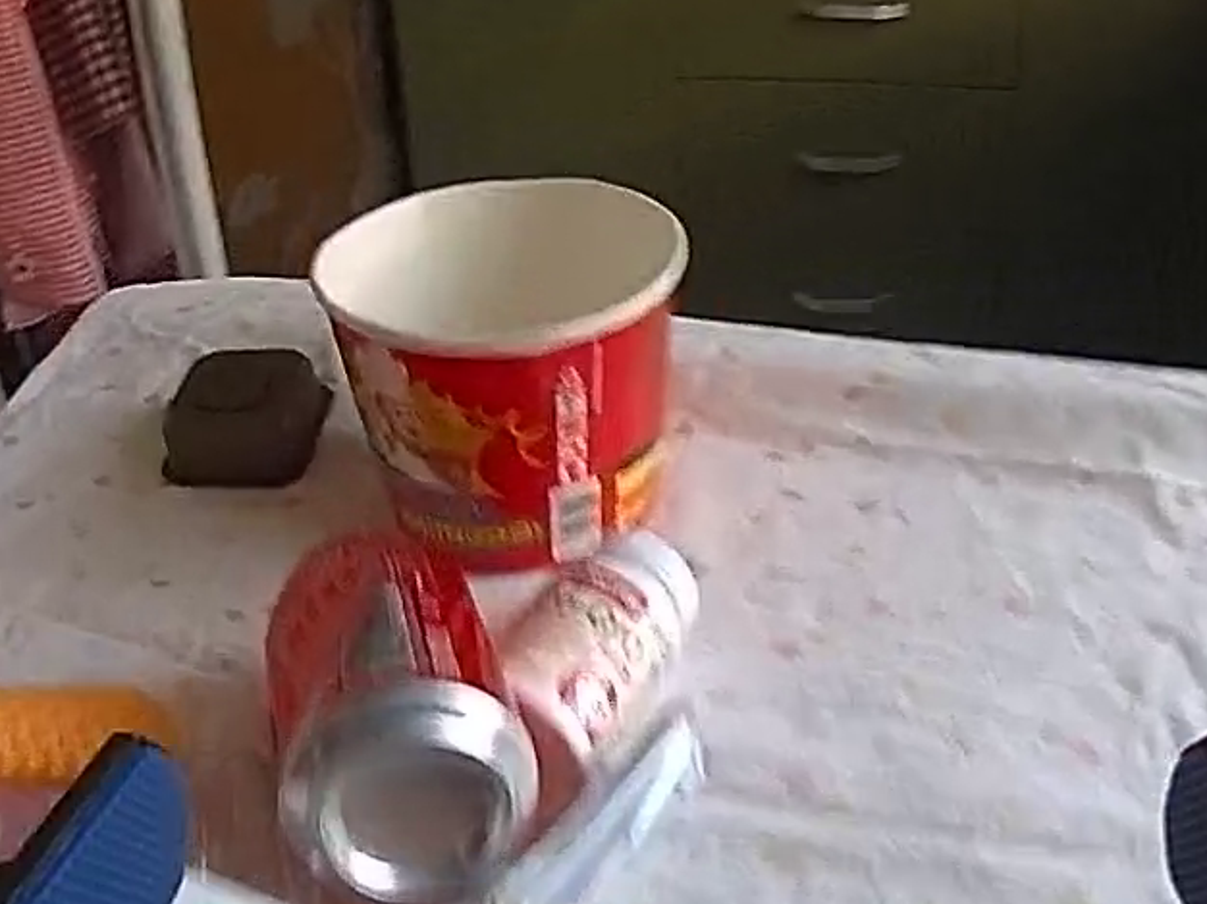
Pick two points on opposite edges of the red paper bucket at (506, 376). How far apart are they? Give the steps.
Actual span ≈ 11.5 cm
Edge pixels: (363, 424), (672, 310)
Span in pixels = √((672 − 363)² + (424 − 310)²) = 329 px
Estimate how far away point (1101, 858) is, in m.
0.305
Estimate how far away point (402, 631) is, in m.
0.291
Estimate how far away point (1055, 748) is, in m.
0.341
